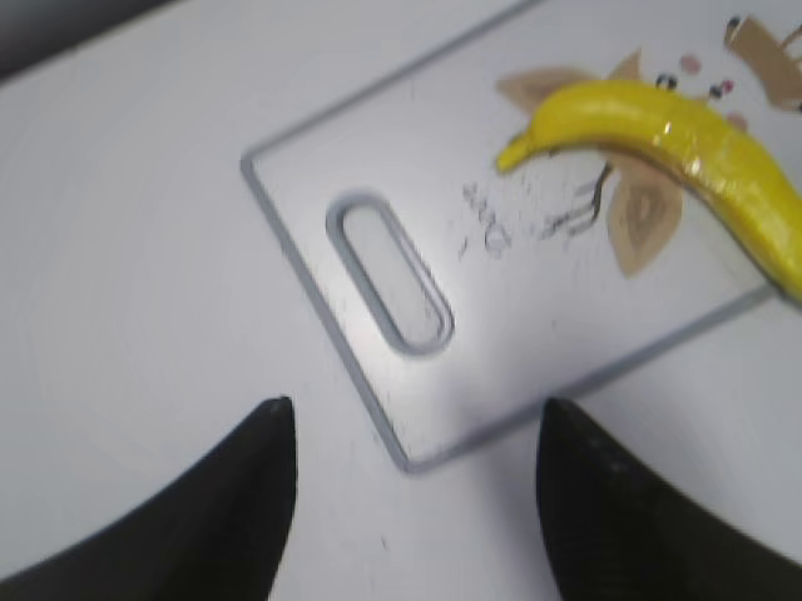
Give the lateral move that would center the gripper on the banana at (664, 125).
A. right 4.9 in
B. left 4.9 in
A
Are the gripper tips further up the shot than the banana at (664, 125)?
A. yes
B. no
B
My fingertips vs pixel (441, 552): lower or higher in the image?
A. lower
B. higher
B
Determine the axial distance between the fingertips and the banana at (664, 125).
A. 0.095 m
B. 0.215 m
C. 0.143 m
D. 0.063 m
B
